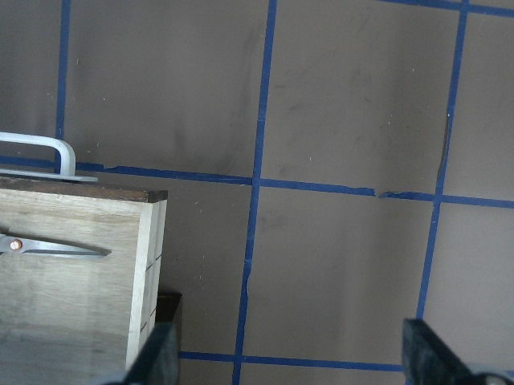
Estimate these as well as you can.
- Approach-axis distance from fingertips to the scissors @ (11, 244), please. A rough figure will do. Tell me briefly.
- Along the gripper's pointing direction, the scissors @ (11, 244) lies ahead of the fingertips by 7 in.
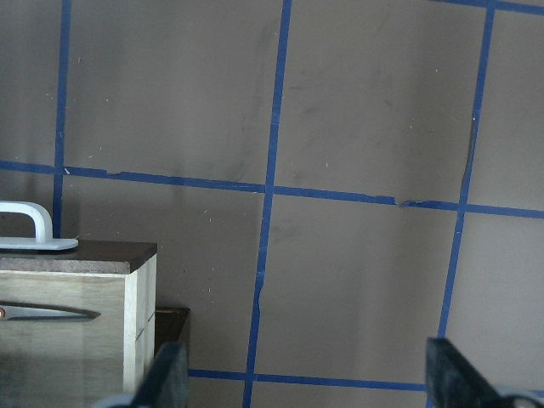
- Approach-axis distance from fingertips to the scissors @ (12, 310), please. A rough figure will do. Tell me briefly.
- Along the gripper's pointing direction, the scissors @ (12, 310) lies ahead of the fingertips by 7 in.
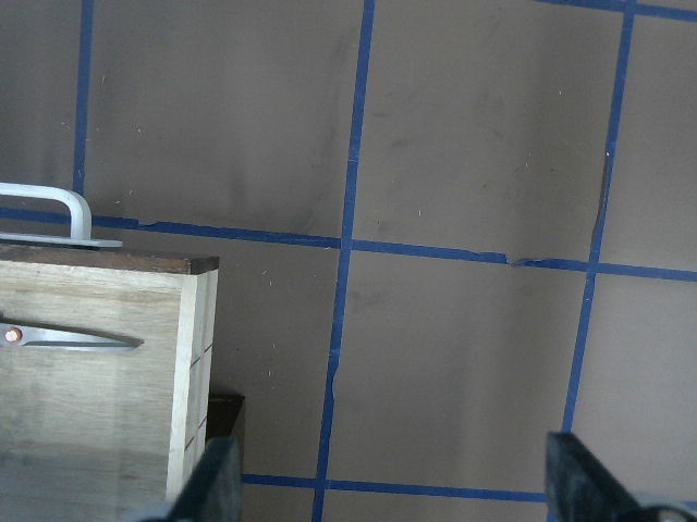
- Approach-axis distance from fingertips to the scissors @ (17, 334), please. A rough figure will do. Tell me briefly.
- Along the gripper's pointing direction, the scissors @ (17, 334) lies ahead of the fingertips by 7 in.
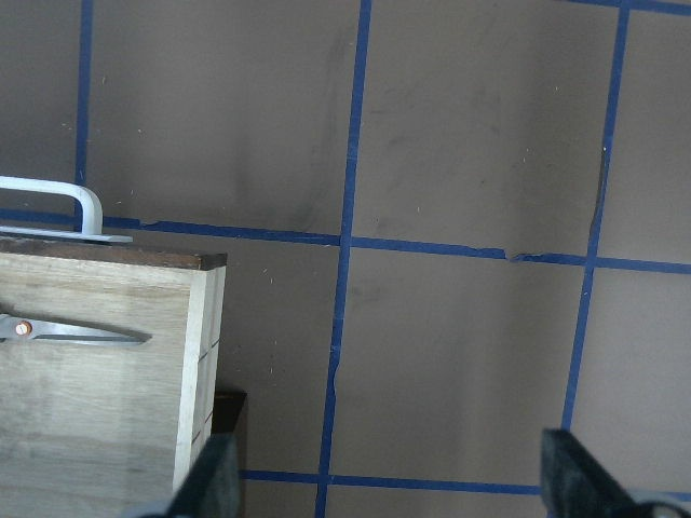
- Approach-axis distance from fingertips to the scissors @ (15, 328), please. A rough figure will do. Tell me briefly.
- Along the gripper's pointing direction, the scissors @ (15, 328) lies ahead of the fingertips by 7 in.
